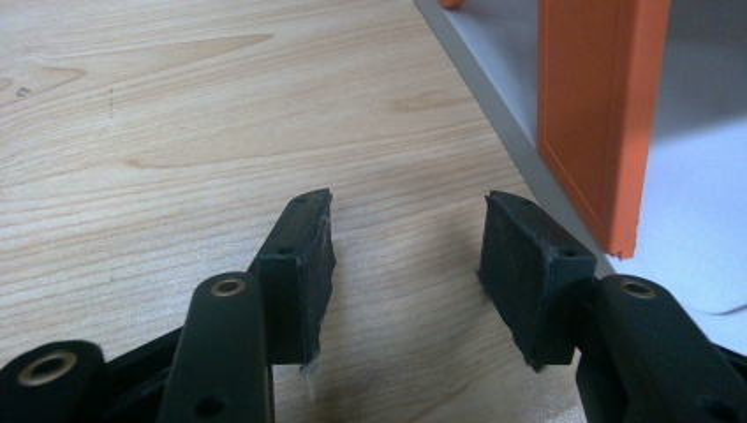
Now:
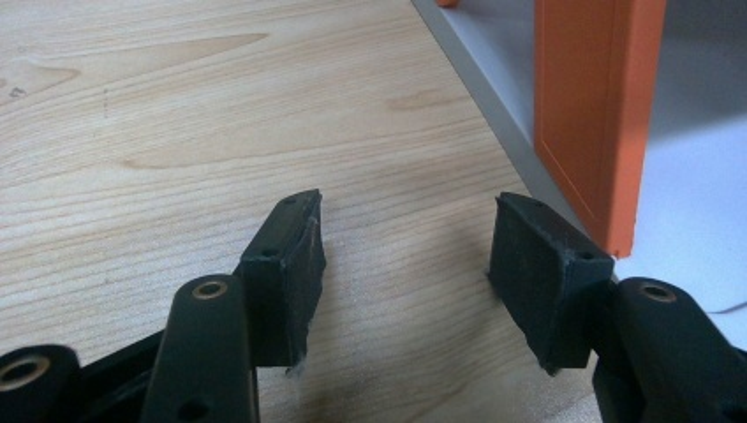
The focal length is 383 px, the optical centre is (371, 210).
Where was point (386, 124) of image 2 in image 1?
[390, 124]
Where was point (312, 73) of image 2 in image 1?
[316, 73]
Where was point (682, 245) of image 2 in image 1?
[685, 247]
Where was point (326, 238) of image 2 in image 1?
[334, 237]
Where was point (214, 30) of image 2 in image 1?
[218, 31]
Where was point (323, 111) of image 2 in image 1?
[327, 112]
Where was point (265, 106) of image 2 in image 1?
[269, 106]
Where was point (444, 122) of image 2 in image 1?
[448, 123]
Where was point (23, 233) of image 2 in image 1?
[29, 231]
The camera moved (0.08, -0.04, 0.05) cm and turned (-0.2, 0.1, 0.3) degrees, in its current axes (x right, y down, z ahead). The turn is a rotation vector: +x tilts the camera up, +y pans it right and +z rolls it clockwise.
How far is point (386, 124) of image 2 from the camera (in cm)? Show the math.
Same point in image 1: (390, 124)
Lens distortion: small
Corrected for the turn = (390, 124) rotated by (0.2, -0.1, -0.3) degrees = (389, 123)
Disparity in x = 389 − 386 = 3 px, too small to triangulate
Depth ≈ 13.3 cm
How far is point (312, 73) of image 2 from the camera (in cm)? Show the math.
Same point in image 1: (316, 73)
Lens distortion: small
Corrected for the turn = (316, 73) rotated by (0.2, -0.1, -0.3) degrees = (315, 72)
Disparity in x = 315 − 312 = 3 px, too small to triangulate
Depth ≈ 14.5 cm
